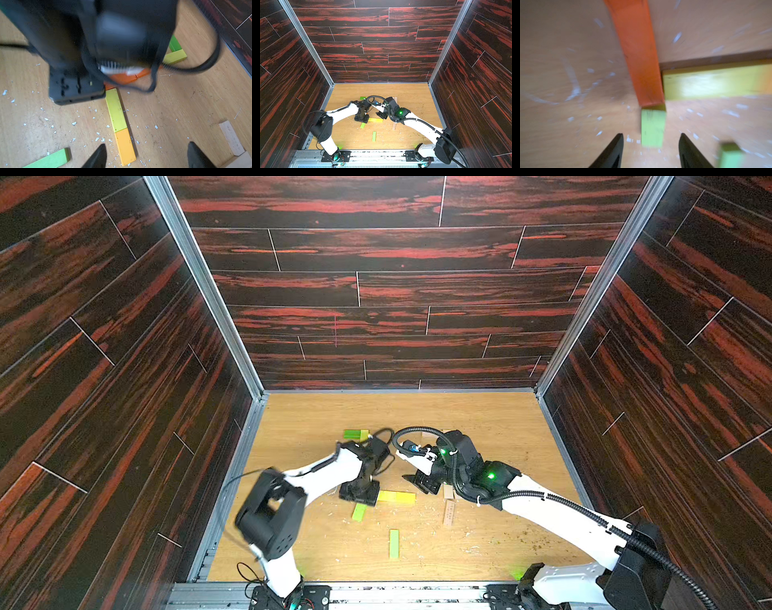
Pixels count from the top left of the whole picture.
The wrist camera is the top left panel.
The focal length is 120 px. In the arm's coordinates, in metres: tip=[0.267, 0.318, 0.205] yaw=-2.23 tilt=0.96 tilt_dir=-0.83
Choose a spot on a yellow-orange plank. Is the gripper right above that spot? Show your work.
Yellow-orange plank: pixel (125, 149)
Going straight down, the gripper lands at: (123, 148)
Error right in the image: about 0.005 m
Error up in the image: about -0.001 m
Image right, in the arm's axes = (cos(yaw), sin(yaw)) = (cos(-2.23), sin(-2.23)) = (-0.612, -0.790)
Image up, in the arm's axes = (-sin(yaw), cos(yaw)) = (0.790, -0.612)
Move = error right * image right + error up * image up = 0.005 * (-0.612, -0.790) + (-0.001) * (0.790, -0.612) = (-0.004, -0.003) m
Target = tip + move = (0.267, 0.318) + (-0.004, -0.003) = (0.263, 0.315) m
Distance to move = sqrt((-0.004)^2 + (-0.003)^2) = 0.005 m
Lined up (within 0.02 m)? 0.005 < 0.02, so yes
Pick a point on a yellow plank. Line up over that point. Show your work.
Yellow plank: pixel (116, 110)
Going straight down, the gripper lands at: (123, 148)
Error right in the image: about -0.020 m
Error up in the image: about 0.069 m
Image right, in the arm's axes = (cos(yaw), sin(yaw)) = (cos(-2.23), sin(-2.23)) = (-0.612, -0.790)
Image up, in the arm's axes = (-sin(yaw), cos(yaw)) = (0.790, -0.612)
Move = error right * image right + error up * image up = -0.020 * (-0.612, -0.790) + 0.069 * (0.790, -0.612) = (0.067, -0.026) m
Target = tip + move = (0.267, 0.318) + (0.067, -0.026) = (0.334, 0.292) m
Distance to move = sqrt(0.067^2 + (-0.026)^2) = 0.072 m
Lined up before moving (within 0.02 m)? 0.072 >= 0.02, so no
